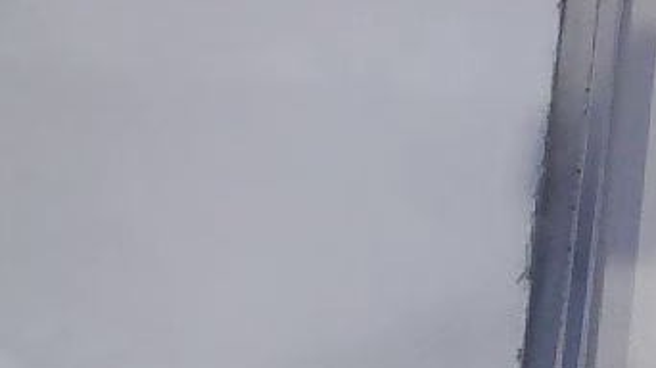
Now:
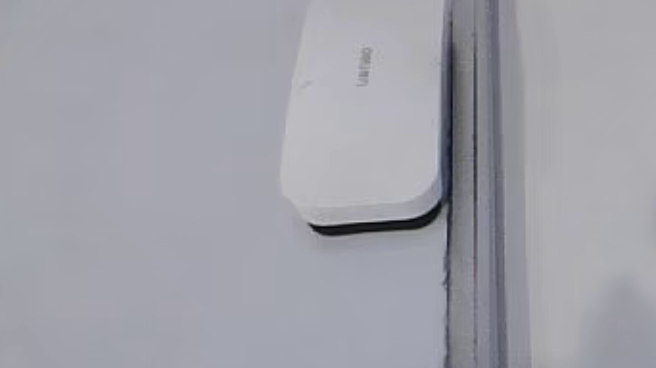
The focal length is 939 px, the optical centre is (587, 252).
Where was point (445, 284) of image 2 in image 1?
[561, 5]
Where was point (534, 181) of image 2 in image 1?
out of view
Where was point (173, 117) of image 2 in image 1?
out of view
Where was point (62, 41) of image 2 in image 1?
out of view
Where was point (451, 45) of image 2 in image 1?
out of view
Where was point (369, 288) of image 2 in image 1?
out of view
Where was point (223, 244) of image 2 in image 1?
out of view
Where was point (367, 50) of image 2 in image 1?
out of view
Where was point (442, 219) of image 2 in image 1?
out of view
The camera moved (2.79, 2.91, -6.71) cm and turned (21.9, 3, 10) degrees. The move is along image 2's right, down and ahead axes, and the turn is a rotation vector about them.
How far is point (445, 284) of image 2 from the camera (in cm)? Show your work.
In image 1: (561, 5)
Lens distortion: small
Without the rotation = (561, 5) rotated by (-21.9, -3, -10) degrees = (502, 380)
Parallax in y = 380 − 284 = 96 px
Pixels from centre = 380 − 252 = 128 px
Depth = (focal length × move down − pixels from centre × move ahead) / parallax = (939 × 2.91 − 128 × (-6.71)) / 96 = (2732.49 − (-858.88)) / 96 = 3591.37 / 96 = 37.4 cm
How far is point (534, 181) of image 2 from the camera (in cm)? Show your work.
In image 1: out of view, so can't triangulate
Estimated depth ≈ 40.1 cm
